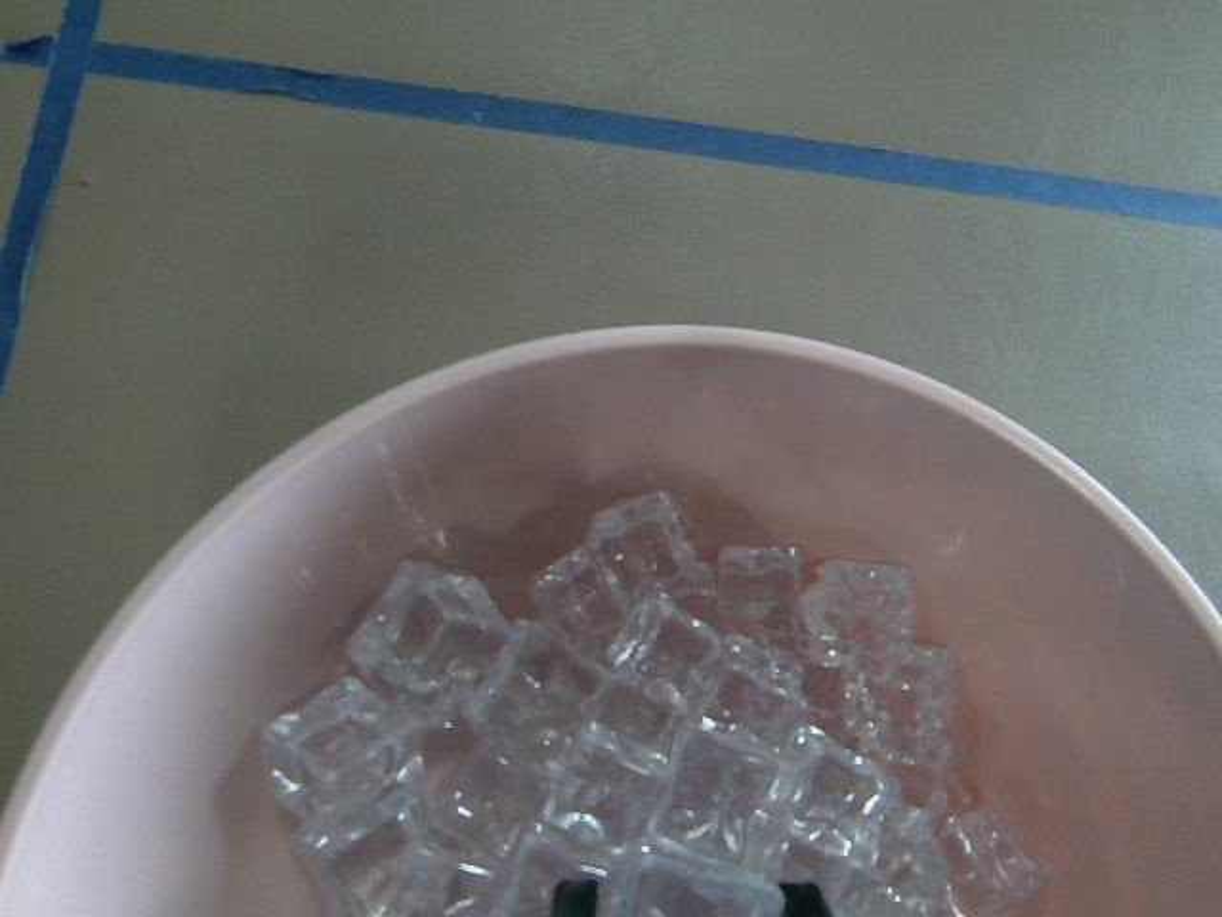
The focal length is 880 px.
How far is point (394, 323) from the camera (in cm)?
24.1
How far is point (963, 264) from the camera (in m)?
0.261
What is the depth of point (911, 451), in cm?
16.3
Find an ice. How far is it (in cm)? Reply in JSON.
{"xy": [995, 877], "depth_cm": 18.8}
